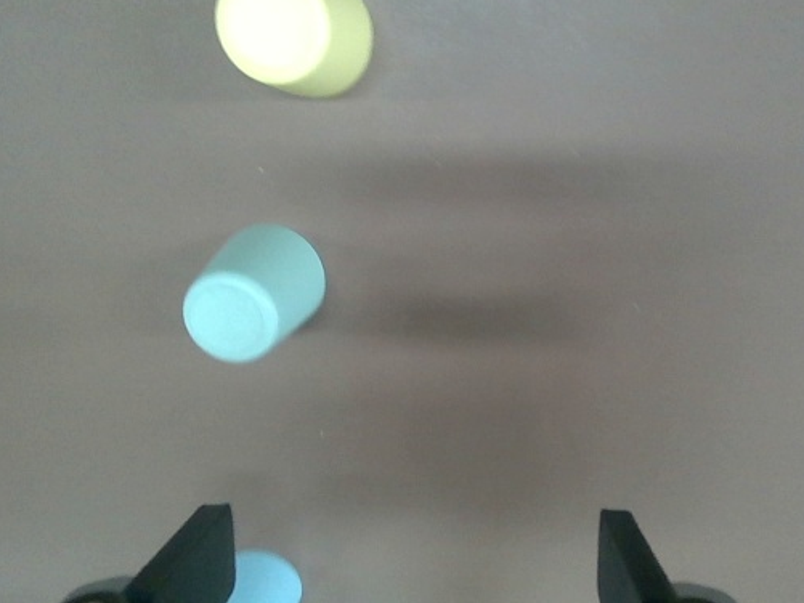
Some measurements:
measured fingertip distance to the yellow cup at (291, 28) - 25 cm
